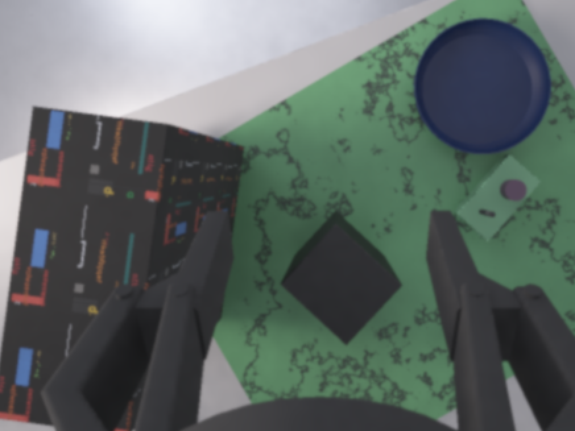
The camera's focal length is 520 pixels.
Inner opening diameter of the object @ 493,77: 10.5 cm
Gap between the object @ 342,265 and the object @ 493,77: 9.7 cm
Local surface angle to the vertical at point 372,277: 90 degrees
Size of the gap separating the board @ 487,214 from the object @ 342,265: 6.6 cm
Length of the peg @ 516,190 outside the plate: 1.4 cm
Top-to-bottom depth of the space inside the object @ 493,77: 1.6 cm
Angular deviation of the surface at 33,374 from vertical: 90 degrees
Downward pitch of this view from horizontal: 83 degrees
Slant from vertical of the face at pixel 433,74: 89 degrees
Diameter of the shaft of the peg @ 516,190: 1.6 cm
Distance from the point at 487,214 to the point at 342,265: 13.7 cm
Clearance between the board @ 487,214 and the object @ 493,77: 0.5 cm
